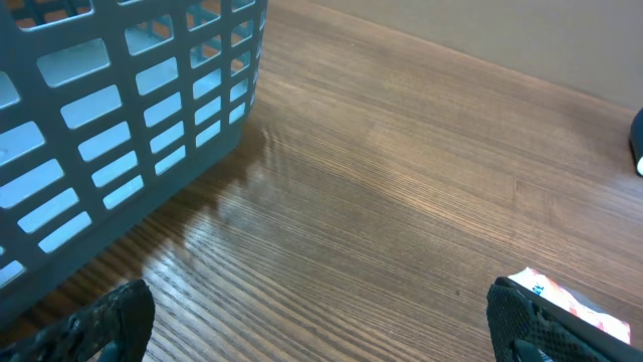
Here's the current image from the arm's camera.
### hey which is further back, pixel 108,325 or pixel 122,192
Looking at pixel 108,325 and pixel 122,192, the one further back is pixel 122,192.

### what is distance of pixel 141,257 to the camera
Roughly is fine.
From the viewpoint of this photo, pixel 141,257 is 23 centimetres away.

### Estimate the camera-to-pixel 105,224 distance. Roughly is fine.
Pixel 105,224 is at a depth of 21 centimetres.

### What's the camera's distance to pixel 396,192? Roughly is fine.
Pixel 396,192 lies at roughly 31 centimetres from the camera.

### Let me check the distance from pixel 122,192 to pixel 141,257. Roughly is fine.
Going straight from pixel 122,192 to pixel 141,257 covers 6 centimetres.

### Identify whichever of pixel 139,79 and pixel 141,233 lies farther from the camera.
Comparing pixel 141,233 and pixel 139,79, the more distant object is pixel 141,233.

